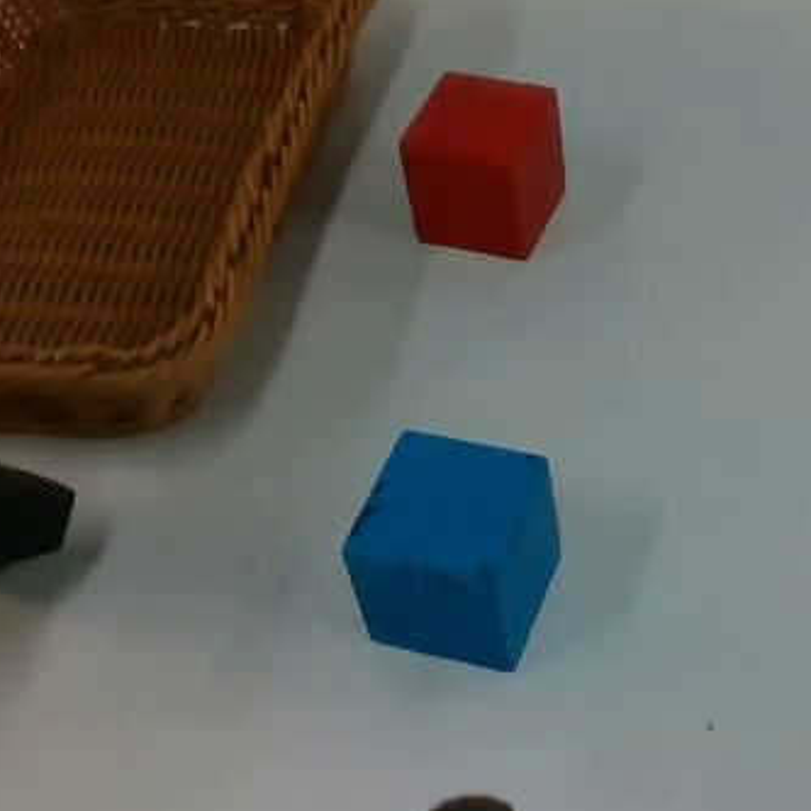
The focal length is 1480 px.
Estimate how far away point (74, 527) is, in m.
0.511
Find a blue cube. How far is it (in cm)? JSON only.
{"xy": [451, 549], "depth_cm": 42.8}
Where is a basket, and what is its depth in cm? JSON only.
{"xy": [295, 166], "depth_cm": 54.9}
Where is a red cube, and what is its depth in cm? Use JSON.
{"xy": [483, 164], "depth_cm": 55.0}
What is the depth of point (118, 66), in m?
0.670
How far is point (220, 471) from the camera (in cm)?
52.3
